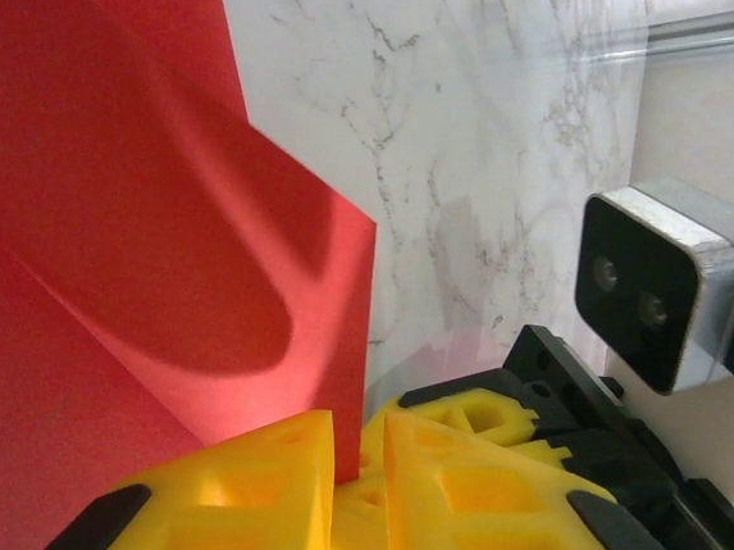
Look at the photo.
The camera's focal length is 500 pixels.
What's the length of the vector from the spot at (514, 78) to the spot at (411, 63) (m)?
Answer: 0.104 m.
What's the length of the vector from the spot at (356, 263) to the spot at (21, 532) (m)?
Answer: 0.071 m.
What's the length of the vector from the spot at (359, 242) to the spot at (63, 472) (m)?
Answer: 0.064 m.
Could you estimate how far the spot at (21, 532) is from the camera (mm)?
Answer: 78 mm.
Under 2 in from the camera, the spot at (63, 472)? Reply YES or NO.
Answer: NO.
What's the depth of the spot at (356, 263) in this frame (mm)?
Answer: 93 mm.
